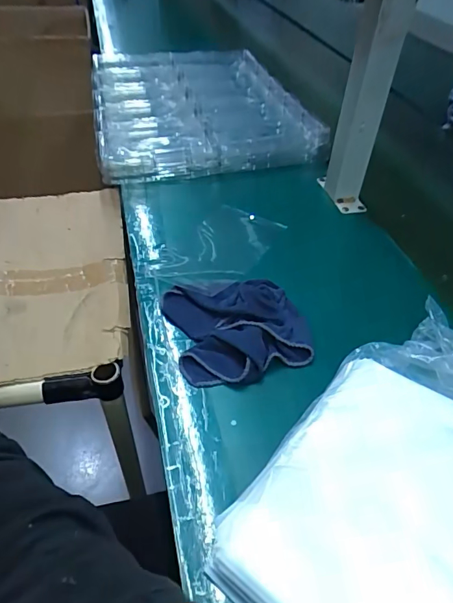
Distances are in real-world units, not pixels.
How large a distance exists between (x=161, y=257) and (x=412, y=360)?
31.7 centimetres

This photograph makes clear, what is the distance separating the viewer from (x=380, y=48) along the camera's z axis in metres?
0.502

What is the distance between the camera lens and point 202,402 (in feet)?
1.321

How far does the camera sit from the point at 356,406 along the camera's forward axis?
344mm

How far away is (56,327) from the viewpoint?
1.707 ft

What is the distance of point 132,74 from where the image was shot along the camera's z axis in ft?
3.001

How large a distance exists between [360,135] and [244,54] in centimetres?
58.2

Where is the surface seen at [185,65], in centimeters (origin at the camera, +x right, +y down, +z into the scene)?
(-9.5, -55.4, 101.7)

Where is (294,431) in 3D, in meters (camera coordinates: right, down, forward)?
(0.055, 0.105, 0.349)

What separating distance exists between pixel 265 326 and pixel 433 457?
19.0 cm

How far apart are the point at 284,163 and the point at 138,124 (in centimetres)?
27.7

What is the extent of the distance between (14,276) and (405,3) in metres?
0.565

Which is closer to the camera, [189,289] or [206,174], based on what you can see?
[189,289]

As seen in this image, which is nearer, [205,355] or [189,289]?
[205,355]

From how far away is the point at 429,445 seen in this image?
32.0 centimetres

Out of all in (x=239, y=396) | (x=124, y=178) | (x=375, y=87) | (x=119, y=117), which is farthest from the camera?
(x=119, y=117)

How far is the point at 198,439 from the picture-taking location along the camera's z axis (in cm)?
37.4

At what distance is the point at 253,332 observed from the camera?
44.1 centimetres

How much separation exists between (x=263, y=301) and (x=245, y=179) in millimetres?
309

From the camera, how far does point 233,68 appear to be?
1.026 metres

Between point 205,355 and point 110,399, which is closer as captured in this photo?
point 205,355

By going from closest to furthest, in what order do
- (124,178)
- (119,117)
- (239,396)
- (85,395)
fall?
1. (239,396)
2. (85,395)
3. (124,178)
4. (119,117)

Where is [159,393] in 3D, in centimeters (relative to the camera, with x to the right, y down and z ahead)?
(-6.3, 8.7, 40.6)
